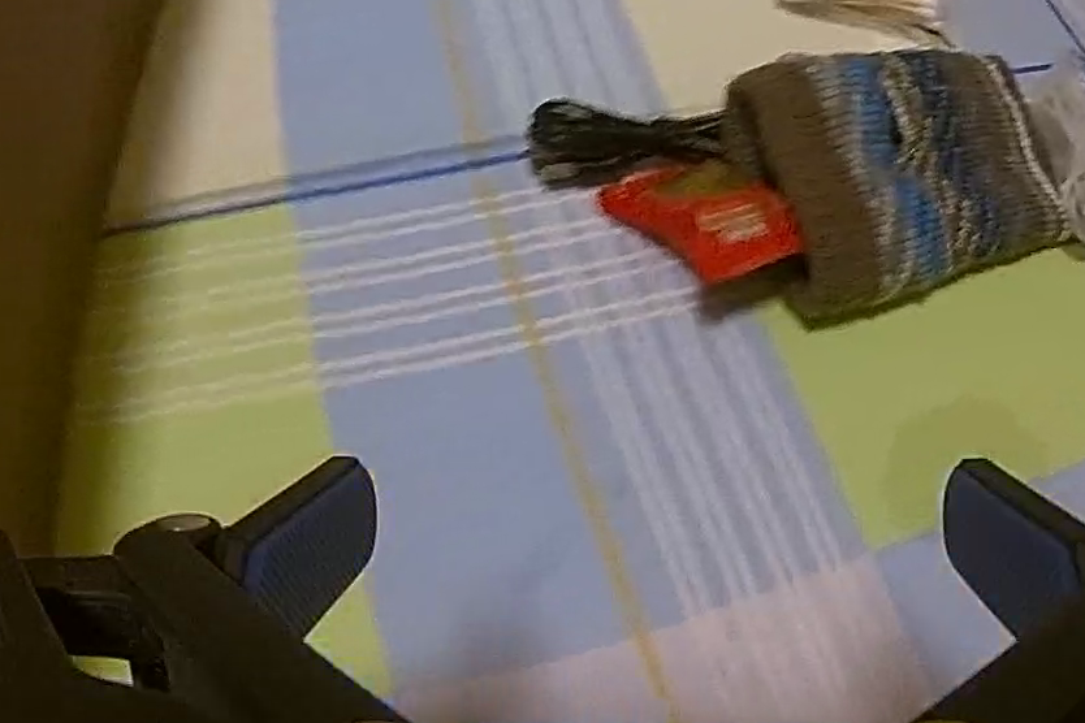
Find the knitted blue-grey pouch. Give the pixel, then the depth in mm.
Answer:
[904, 174], 328 mm
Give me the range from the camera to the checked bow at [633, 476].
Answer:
I don't see a checked bow.
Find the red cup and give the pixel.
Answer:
I'd need a view that shows the red cup, and this one doesn't.
